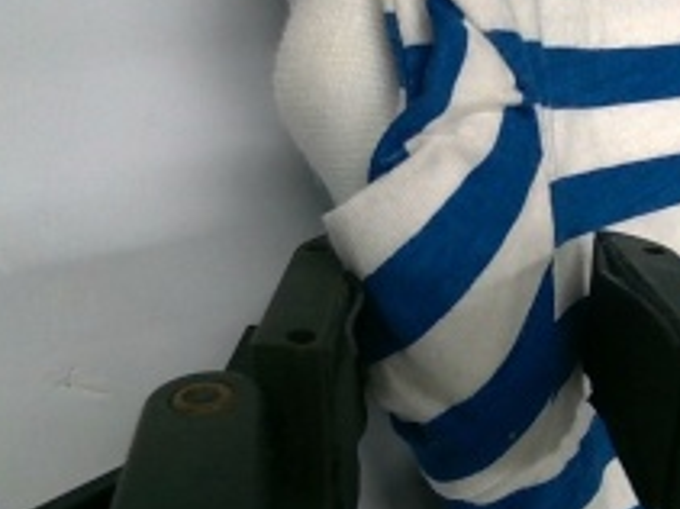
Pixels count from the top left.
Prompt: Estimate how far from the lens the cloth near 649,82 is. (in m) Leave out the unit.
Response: 0.112

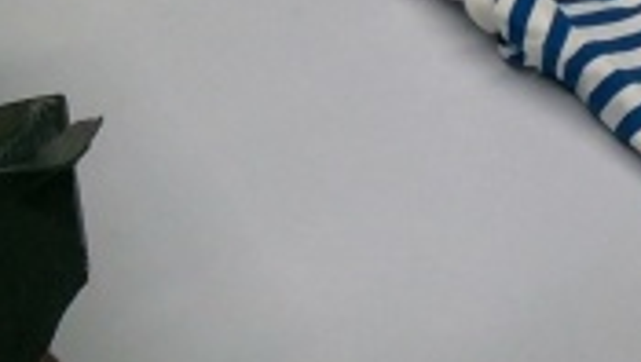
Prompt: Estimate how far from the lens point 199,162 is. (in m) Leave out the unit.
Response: 0.331

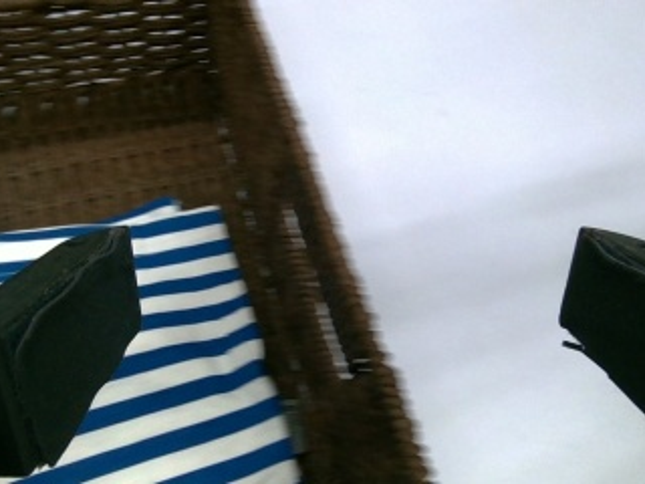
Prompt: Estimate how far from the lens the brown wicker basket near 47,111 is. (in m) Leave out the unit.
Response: 0.270

